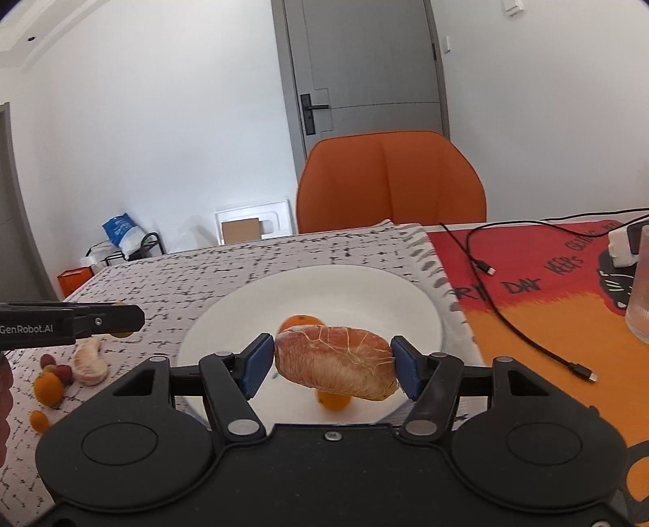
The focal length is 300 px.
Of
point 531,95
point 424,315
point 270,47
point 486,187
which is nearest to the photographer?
point 424,315

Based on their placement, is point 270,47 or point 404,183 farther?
point 270,47

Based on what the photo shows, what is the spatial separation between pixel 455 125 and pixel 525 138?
69.0cm

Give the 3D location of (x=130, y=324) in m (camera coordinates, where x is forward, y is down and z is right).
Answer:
(0.162, 0.037, -0.131)

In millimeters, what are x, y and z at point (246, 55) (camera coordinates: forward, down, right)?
(1357, -1202, -494)

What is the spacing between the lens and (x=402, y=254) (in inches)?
15.53

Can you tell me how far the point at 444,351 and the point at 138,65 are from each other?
7.290ft

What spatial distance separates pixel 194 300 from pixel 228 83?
5.233ft

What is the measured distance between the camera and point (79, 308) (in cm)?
12.7

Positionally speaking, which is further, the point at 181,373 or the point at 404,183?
the point at 404,183

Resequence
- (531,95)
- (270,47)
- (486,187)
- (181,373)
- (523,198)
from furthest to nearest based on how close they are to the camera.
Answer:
(270,47) → (486,187) → (523,198) → (531,95) → (181,373)

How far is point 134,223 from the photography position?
178.6 centimetres

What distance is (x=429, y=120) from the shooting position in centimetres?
150.0

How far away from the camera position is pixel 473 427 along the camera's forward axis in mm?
53

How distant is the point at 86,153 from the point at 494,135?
8.365 ft

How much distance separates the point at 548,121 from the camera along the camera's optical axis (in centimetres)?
65.1

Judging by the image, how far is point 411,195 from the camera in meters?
0.762

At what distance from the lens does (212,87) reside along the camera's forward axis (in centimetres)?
143.7

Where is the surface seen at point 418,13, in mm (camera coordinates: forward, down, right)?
(1213, -1445, 484)

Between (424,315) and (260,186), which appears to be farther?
(260,186)

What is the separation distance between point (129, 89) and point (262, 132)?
104.2 cm

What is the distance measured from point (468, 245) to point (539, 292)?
0.458 feet

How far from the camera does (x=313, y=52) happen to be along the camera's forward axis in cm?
134.9
